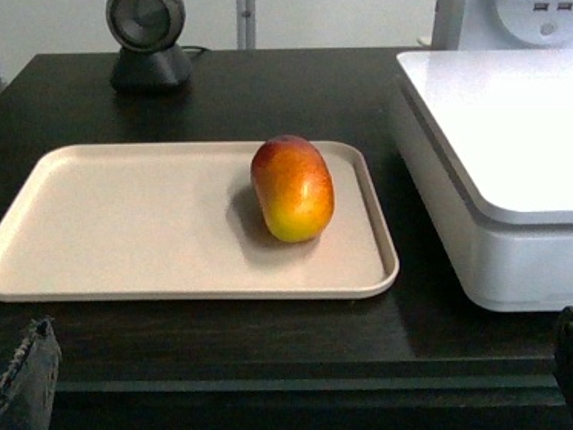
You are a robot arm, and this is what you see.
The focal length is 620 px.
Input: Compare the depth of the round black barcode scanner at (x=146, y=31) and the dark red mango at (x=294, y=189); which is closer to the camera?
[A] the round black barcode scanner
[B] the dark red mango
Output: [B] the dark red mango
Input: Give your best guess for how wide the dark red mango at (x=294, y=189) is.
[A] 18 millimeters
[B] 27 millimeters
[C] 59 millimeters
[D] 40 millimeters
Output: [C] 59 millimeters
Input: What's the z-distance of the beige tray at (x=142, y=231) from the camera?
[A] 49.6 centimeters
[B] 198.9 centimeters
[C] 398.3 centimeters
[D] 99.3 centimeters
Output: [A] 49.6 centimeters
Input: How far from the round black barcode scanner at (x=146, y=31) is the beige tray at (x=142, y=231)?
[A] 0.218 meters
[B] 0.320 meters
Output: [B] 0.320 meters
